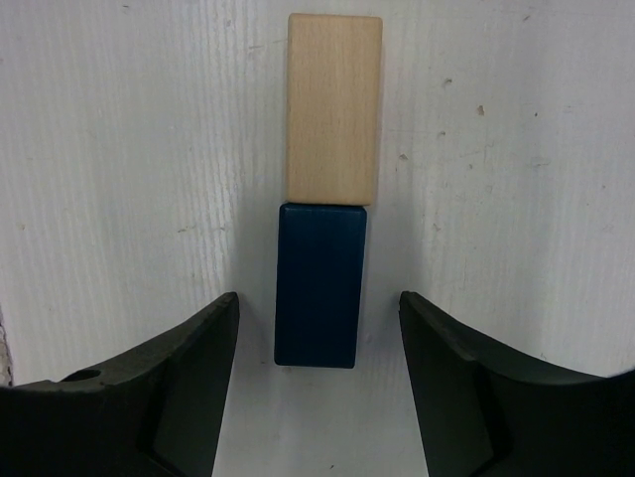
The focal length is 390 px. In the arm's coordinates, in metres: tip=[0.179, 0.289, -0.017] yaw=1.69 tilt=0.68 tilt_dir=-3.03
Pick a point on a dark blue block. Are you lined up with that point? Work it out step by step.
Dark blue block: at (320, 287)
Going straight down, the gripper lands at: (321, 291)
Gap right in the image ≈ 0.000 m
Gap up in the image ≈ 0.005 m
Image right, in the arm's axes = (cos(yaw), sin(yaw)) = (cos(1.69), sin(1.69)) = (-0.119, 0.993)
Image up, in the arm's axes = (-sin(yaw), cos(yaw)) = (-0.993, -0.119)
Move = gap right × image right + gap up × image up = 0.000 × (-0.119, 0.993) + 0.005 × (-0.993, -0.119) = (-0.005, -0.001) m
Goal = tip + move = (0.179, 0.289) + (-0.005, -0.001) = (0.174, 0.288) m
Length of the move = √((-0.005)² + (-0.001)²) = 0.005 m
Lined up (within 0.02 m)? 0.005 < 0.02, so yes
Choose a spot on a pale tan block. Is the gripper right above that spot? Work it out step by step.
Pale tan block: at (332, 108)
Going straight down, the gripper lands at: (321, 291)
Gap right in the image ≈ 0.004 m
Gap up in the image ≈ 0.065 m
Image right, in the arm's axes = (cos(yaw), sin(yaw)) = (cos(1.69), sin(1.69)) = (-0.119, 0.993)
Image up, in the arm's axes = (-sin(yaw), cos(yaw)) = (-0.993, -0.119)
Move = gap right × image right + gap up × image up = 0.004 × (-0.119, 0.993) + 0.065 × (-0.993, -0.119) = (-0.065, -0.004) m
Goal = tip + move = (0.179, 0.289) + (-0.065, -0.004) = (0.114, 0.285) m
Length of the move = √((-0.065)² + (-0.004)²) = 0.065 m
Lined up (within 0.02 m)? 0.065 ≥ 0.02, so no
